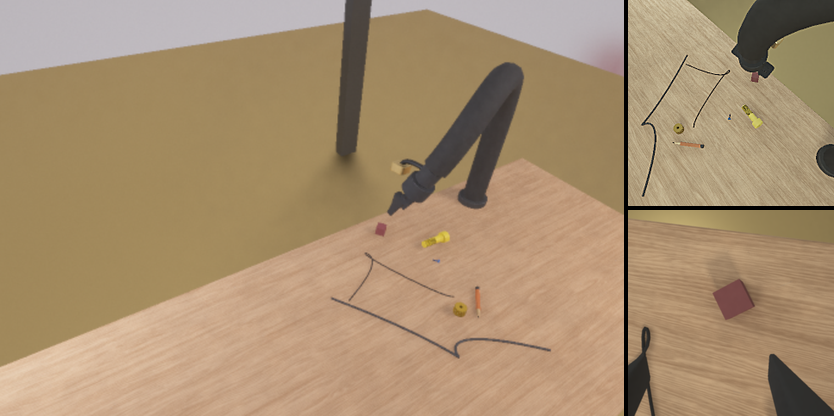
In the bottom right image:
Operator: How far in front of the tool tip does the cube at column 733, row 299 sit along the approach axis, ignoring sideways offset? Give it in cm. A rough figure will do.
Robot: 8 cm more.
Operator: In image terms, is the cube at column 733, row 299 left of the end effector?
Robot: no
